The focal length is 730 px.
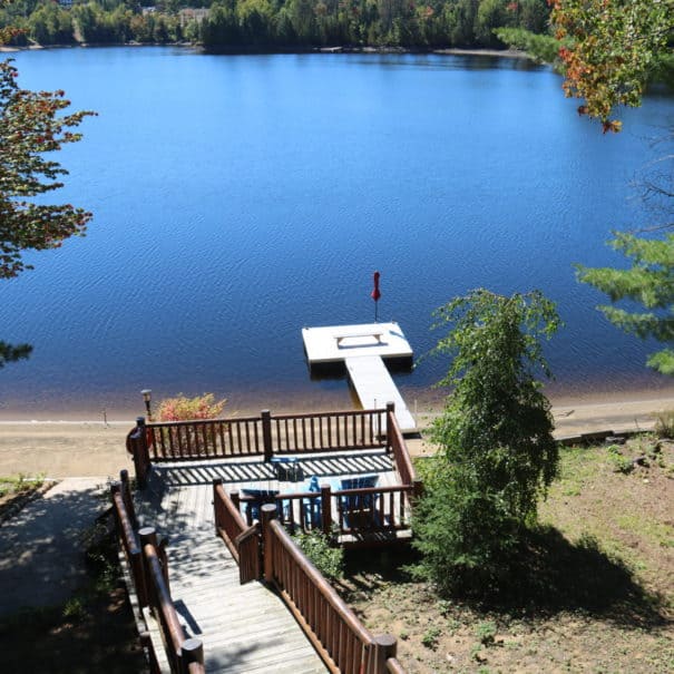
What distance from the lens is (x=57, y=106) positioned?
489 inches

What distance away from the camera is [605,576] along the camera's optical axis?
348 inches

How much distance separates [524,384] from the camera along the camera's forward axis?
326 inches

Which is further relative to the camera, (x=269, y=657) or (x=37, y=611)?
(x=37, y=611)

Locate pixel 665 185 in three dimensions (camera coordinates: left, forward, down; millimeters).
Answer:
(-14610, 32469, -6736)

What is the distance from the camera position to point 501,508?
26.6ft

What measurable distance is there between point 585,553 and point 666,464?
376 centimetres

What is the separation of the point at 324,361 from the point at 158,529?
11.5m

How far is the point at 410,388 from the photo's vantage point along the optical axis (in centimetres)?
2009

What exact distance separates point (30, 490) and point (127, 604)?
5.10 metres

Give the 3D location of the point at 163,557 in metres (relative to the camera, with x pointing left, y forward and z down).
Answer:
(1.71, 7.20, 2.17)

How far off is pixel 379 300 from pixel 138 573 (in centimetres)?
1925

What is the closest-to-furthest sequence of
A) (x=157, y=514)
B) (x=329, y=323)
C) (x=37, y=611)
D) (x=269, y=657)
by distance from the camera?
(x=269, y=657) → (x=37, y=611) → (x=157, y=514) → (x=329, y=323)

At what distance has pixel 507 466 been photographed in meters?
8.18

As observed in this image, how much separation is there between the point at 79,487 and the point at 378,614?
6.18 metres

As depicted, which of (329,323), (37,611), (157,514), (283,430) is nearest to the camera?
(37,611)

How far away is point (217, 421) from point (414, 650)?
519cm

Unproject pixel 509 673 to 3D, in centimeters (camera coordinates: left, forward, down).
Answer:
(-160, 677, 312)

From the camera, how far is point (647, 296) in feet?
35.8

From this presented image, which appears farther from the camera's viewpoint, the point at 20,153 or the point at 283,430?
the point at 283,430

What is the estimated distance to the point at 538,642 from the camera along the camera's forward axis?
7250 mm

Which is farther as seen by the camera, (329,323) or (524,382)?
(329,323)

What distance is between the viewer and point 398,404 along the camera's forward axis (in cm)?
1733
